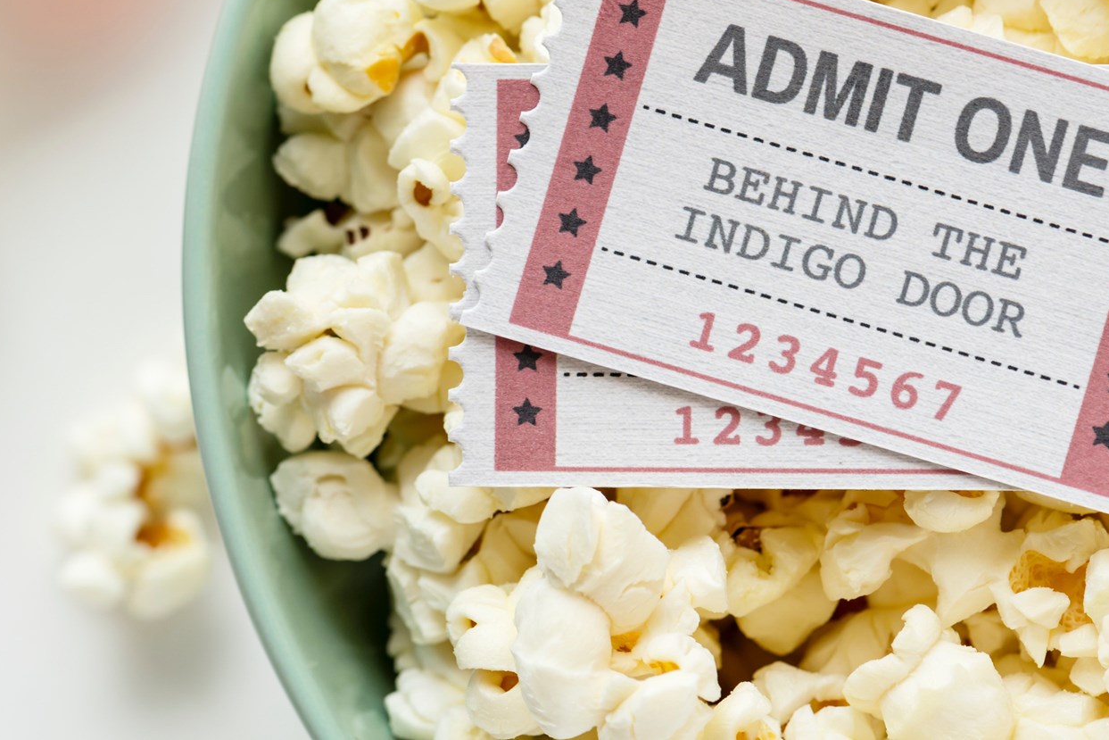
nearer item, the movie ticket @ (870, 224) vs the popcorn @ (136, 503) = movie ticket
the popcorn @ (136, 503) maximum length (cm) = 3
